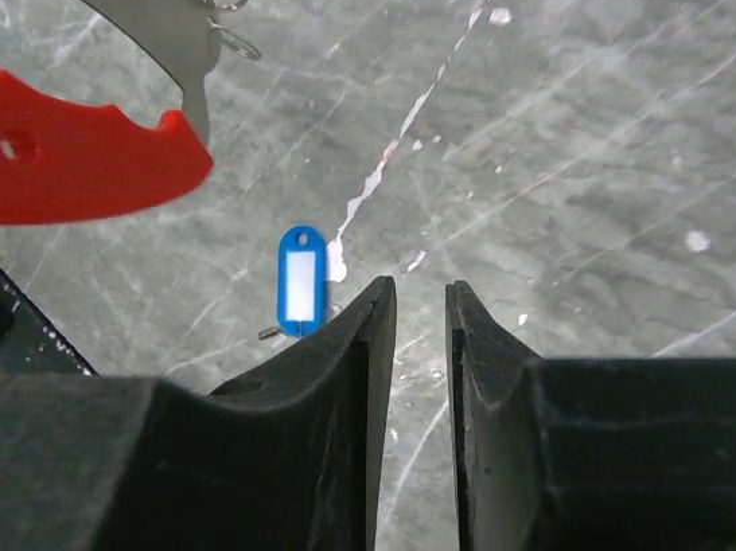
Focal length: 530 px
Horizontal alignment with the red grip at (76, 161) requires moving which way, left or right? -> left
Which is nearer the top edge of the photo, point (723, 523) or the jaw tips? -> the jaw tips
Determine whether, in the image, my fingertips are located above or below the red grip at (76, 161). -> below
